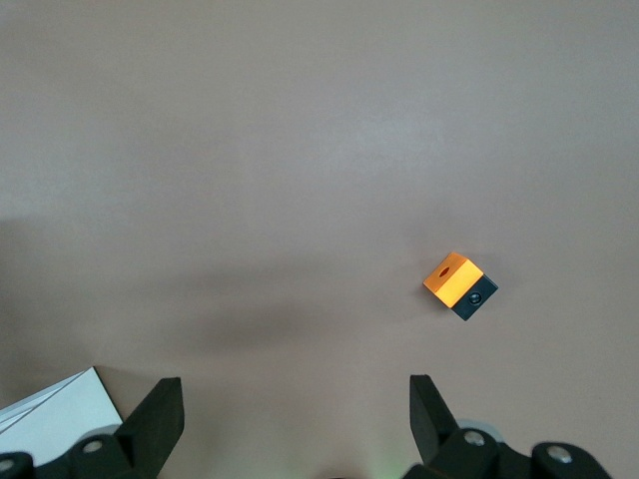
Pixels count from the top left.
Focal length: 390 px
- measured depth of the spot at (175, 452): 683 millimeters
- the spot at (400, 154) observed depth: 611 millimeters
- depth reading for the spot at (383, 227): 626 millimeters
- measured depth of the spot at (366, 111): 603 millimeters
- the spot at (297, 49) z-depth: 592 millimeters
